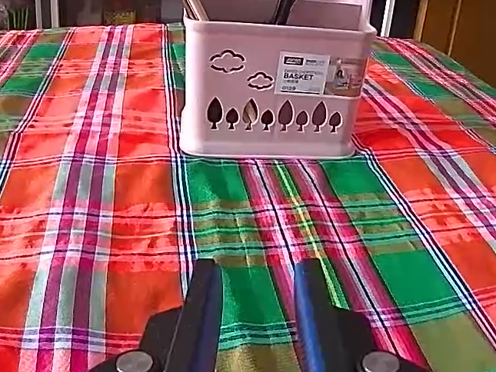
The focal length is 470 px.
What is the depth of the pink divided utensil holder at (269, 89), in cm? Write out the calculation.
Actual size ≈ 13.9 cm
Opposite edges: (185, 59), (365, 70)
Size in pixels = √((365 - 185)² + (70 - 59)²) = 180 px
Depth = focal length · actual size / size in pixels = 470 · 13.9 / 180 = 36.3 cm
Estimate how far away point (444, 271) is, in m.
0.280
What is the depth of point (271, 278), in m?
0.264
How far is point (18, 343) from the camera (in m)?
0.196
